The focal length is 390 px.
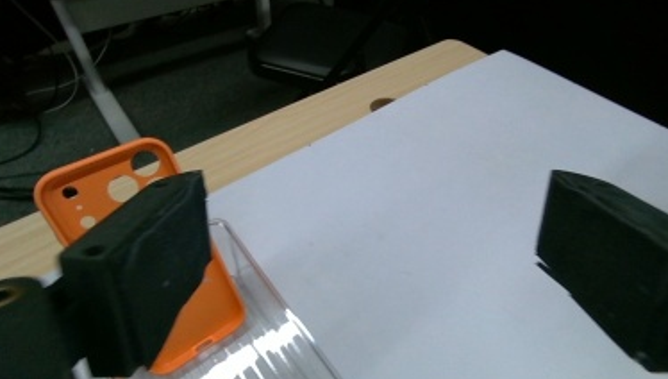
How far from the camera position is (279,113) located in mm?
513

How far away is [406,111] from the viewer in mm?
491

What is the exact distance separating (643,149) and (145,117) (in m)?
1.466

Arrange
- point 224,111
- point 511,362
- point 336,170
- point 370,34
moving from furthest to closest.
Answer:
point 224,111
point 370,34
point 336,170
point 511,362

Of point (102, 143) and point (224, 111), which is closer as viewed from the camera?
point (102, 143)

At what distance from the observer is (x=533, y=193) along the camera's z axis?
40.4 centimetres

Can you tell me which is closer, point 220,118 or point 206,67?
point 220,118

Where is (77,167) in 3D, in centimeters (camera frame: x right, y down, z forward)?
(-14.3, -1.2, 22.1)

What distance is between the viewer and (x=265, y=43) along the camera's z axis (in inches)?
40.00

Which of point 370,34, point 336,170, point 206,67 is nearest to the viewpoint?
point 336,170

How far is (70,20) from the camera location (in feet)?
4.189

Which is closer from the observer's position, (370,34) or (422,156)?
(422,156)

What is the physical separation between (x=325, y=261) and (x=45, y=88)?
167.2 centimetres

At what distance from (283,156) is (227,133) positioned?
8.1 cm

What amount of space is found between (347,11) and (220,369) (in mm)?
1097

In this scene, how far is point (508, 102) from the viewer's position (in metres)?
0.515

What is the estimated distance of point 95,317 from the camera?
0.208 feet

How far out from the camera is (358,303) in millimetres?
317

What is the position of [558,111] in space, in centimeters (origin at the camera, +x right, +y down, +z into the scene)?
(30.1, -10.4, 50.5)

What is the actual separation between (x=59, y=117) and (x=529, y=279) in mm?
1614

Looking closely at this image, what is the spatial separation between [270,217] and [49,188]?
0.605 feet

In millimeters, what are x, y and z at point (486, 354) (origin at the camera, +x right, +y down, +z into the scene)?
(117, 127, 291)

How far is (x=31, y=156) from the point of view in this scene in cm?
128.3
